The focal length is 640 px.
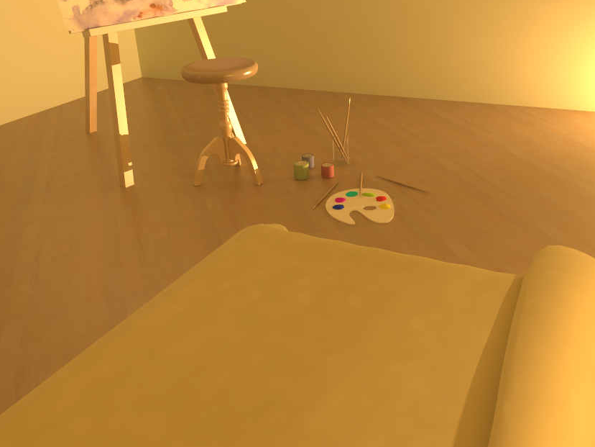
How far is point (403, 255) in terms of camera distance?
4.77ft

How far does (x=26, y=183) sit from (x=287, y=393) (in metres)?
2.59

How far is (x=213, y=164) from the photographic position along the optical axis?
130 inches

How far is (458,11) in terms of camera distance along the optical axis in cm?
391

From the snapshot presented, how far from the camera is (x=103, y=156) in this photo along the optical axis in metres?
3.53

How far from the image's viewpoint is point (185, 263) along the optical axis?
236cm

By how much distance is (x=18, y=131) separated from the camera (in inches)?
160

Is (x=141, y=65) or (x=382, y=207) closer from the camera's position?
(x=382, y=207)

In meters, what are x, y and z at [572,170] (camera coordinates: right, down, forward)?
(1.28, -0.24, 2.97)

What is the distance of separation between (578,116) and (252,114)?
1.97m

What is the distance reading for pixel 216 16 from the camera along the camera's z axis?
475cm

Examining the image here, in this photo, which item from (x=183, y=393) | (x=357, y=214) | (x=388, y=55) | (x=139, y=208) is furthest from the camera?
(x=388, y=55)

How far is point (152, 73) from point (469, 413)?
477cm

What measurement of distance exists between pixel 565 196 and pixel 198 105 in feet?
8.46

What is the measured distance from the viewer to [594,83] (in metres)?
3.72

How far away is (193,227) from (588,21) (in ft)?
8.39

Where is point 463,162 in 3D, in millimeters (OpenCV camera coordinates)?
(815, -301, 3144)

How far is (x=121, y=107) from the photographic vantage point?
3029 mm

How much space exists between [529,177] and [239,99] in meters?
2.24

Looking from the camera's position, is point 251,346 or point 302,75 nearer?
point 251,346

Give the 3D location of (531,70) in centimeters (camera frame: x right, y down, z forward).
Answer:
(141, -92, 385)

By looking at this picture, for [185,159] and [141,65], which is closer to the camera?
[185,159]

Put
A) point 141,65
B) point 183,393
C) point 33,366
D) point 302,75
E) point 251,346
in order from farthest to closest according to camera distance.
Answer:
point 141,65 > point 302,75 > point 33,366 > point 251,346 > point 183,393
